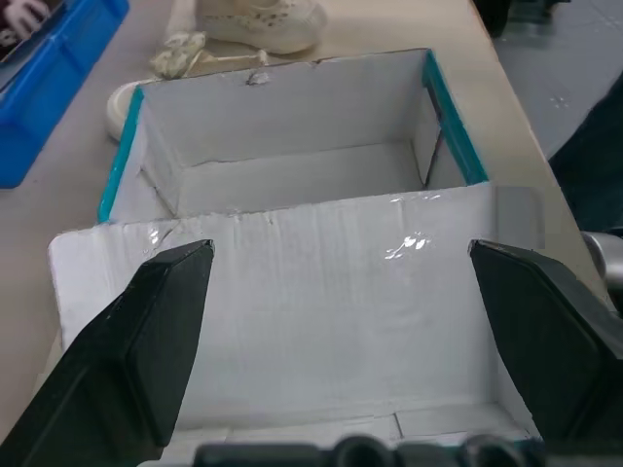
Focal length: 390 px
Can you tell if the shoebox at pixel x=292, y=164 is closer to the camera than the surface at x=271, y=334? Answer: no
